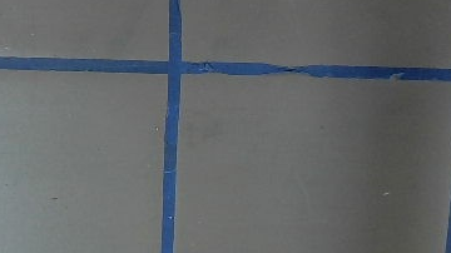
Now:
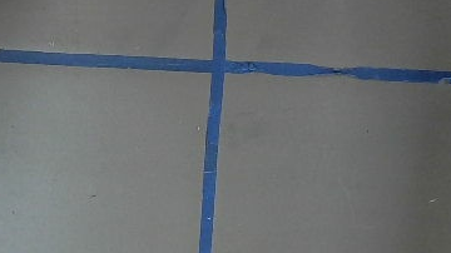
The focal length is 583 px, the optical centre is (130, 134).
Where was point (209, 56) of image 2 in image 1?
[166, 58]
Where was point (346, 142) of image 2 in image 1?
[301, 138]
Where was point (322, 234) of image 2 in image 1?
[281, 230]
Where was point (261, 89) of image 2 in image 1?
[217, 89]
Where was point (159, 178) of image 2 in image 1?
[120, 179]
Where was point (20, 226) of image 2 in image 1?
out of view
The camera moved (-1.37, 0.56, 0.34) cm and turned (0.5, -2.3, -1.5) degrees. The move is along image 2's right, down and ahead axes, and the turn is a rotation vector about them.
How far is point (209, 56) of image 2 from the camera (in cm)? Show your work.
Same point in image 1: (166, 58)
Lens distortion: small
Without the rotation = (166, 58) rotated by (-0.5, 2.3, 1.5) degrees = (191, 64)
Parallax in x = 191 - 209 = -18 px
Pixels from centre = 191 - 130 = 61 px
Depth = (focal length * move right - pixels from centre * move ahead) / parallax = (583 * (-1.37) - 61 * 0.34) / (-18) = (-798.71 - 20.74) / (-18) = -819.45 / (-18) = 45.5 cm
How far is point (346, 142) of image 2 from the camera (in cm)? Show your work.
Same point in image 1: (301, 138)
Lens distortion: small
Without the rotation = (301, 138) rotated by (-0.5, 2.3, 1.5) degrees = (327, 148)
Parallax in x = 327 - 346 = -19 px
Pixels from centre = 327 - 130 = 197 px
Depth = (focal length * move right - pixels from centre * move ahead) / parallax = (583 * (-1.37) - 197 * 0.34) / (-19) = (-798.71 - 66.98) / (-19) = -865.69 / (-19) = 45.6 cm
